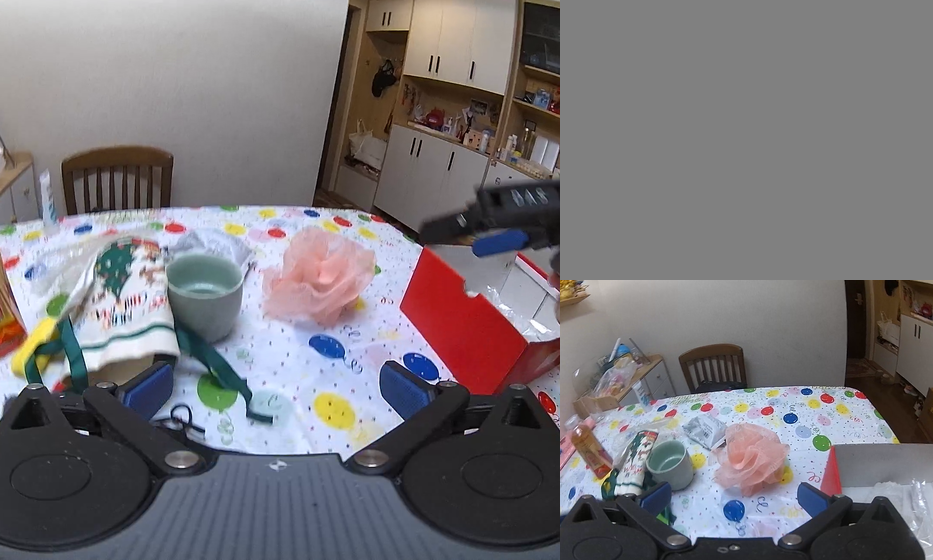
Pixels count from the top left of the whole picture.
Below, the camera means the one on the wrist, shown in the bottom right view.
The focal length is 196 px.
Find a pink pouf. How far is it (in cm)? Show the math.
Location: (752, 457)
Endpoints: (739, 488), (760, 426)
Apparent size = √((760 - 739)² + (488 - 426)²) = 65 px
True size ≈ 11.3 cm
Distance from the camera = focal length · true size / apparent size = 196 · 11.3 / 65 = 34.1 cm
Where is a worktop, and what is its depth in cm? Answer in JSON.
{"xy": [831, 416], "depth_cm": 46.4}
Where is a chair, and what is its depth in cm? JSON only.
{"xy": [712, 364], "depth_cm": 124.2}
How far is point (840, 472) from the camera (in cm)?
28.4
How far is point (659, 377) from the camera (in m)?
1.158
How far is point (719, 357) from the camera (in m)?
1.193
